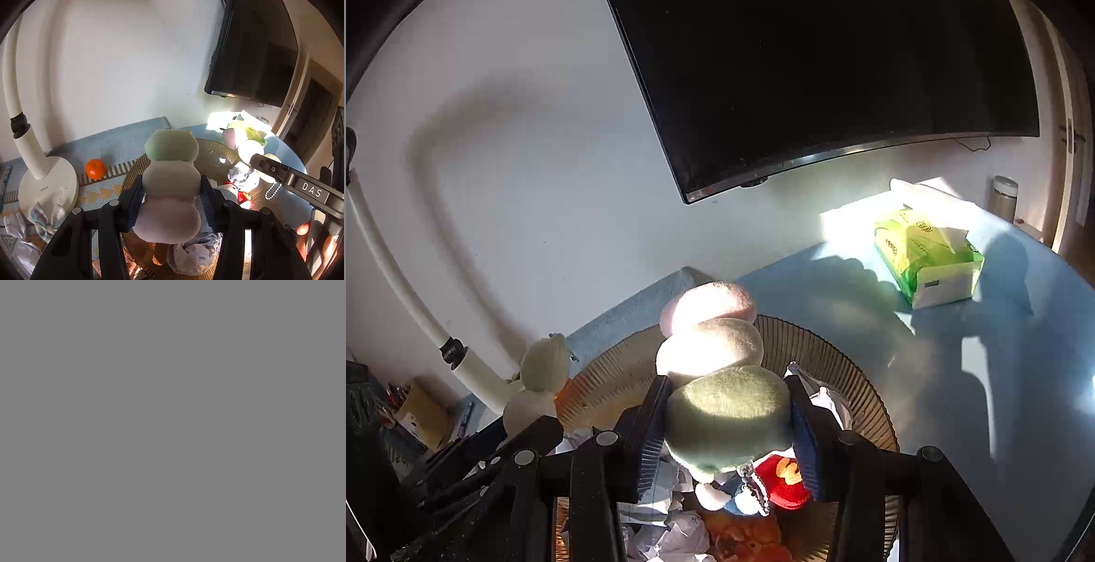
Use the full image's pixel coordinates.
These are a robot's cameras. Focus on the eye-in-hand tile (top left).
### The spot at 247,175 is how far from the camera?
20.8 cm

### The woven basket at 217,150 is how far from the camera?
26.8 cm

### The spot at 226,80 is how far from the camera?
24.7 cm

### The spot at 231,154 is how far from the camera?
26.1 cm

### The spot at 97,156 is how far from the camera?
25.8 cm

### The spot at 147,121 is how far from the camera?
33.9 cm

